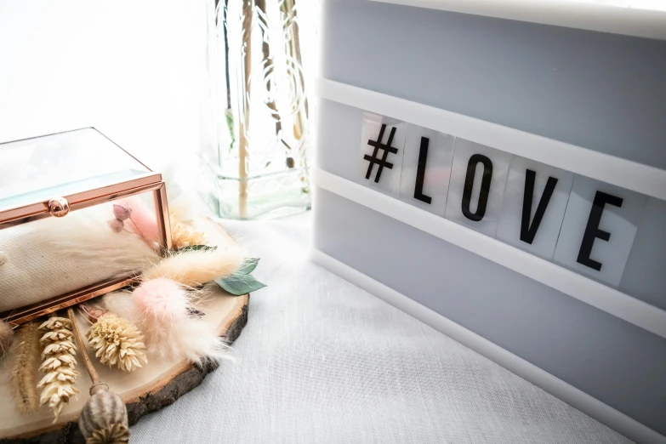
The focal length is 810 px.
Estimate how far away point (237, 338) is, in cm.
55.3
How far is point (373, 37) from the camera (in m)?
0.540
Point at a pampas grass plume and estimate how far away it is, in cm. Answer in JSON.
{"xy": [196, 266], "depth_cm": 55.7}
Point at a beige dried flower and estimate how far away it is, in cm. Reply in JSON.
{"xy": [57, 364], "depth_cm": 47.3}
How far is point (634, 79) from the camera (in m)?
0.438
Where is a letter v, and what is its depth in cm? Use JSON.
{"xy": [540, 207], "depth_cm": 48.9}
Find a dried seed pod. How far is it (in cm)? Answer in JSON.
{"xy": [104, 418], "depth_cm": 43.8}
